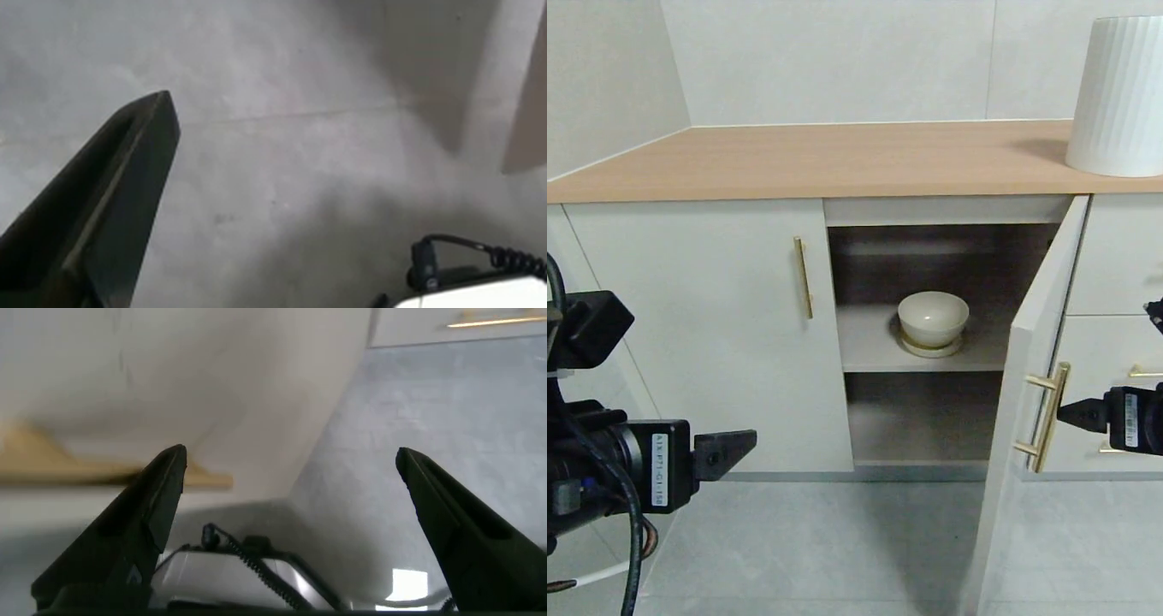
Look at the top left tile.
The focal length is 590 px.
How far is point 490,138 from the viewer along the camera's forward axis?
0.840m

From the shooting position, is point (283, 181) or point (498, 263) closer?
point (498, 263)

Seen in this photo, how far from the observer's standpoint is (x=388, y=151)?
83.6cm

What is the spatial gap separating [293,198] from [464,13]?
0.393m

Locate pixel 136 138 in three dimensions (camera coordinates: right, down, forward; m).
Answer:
(-0.032, -0.004, 0.145)

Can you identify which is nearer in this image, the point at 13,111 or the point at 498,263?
the point at 498,263

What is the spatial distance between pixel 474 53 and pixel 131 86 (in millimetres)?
508

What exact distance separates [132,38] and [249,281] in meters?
0.381

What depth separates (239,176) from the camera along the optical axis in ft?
2.713

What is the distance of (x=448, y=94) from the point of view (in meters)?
0.855

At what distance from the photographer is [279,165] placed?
0.831m

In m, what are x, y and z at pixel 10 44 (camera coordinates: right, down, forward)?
(-0.363, -0.154, 0.866)

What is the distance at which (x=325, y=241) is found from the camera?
80.8cm

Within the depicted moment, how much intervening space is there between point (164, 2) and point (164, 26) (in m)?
0.037

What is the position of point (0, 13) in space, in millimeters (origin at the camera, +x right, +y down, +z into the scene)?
(-379, -198, 873)

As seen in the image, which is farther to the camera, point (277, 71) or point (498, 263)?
point (277, 71)

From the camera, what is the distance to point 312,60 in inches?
34.00

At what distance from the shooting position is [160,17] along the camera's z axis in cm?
87.4

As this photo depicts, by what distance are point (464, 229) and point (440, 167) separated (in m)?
0.094

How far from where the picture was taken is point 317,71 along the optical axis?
861 mm

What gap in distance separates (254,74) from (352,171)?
0.198m
